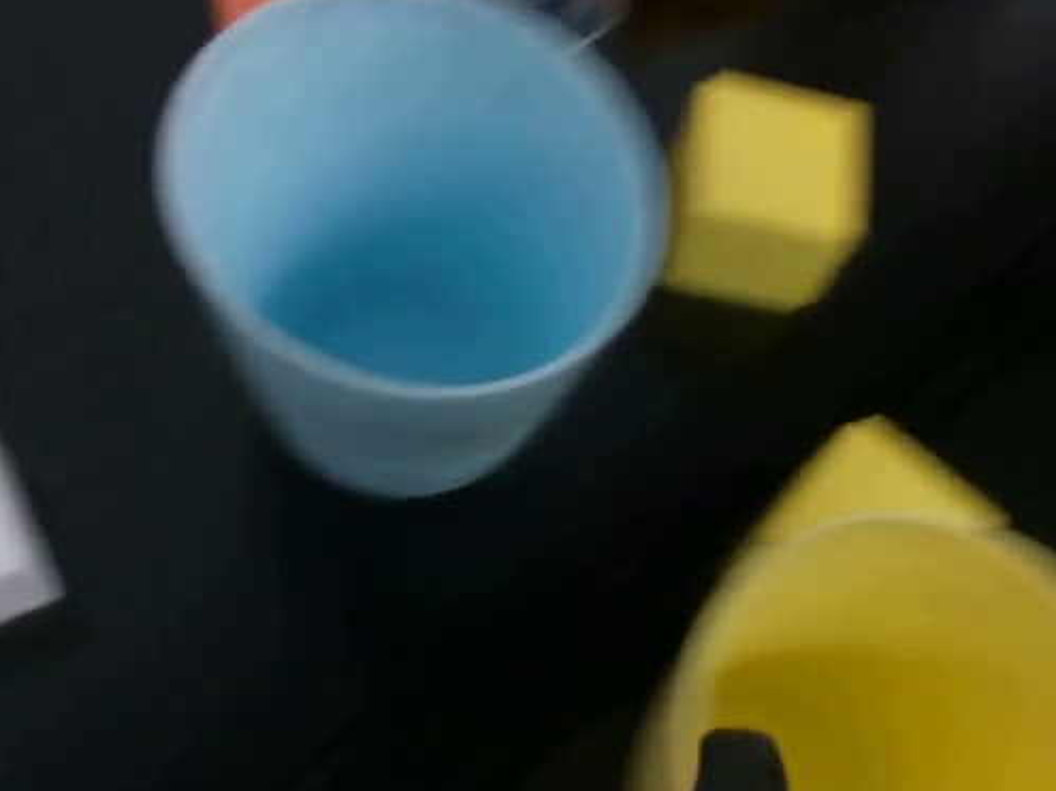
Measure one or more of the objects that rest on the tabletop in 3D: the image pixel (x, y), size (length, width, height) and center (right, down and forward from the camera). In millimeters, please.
yellow cube: [773, 180], [79, 51, 40], [67, -62, 336] mm

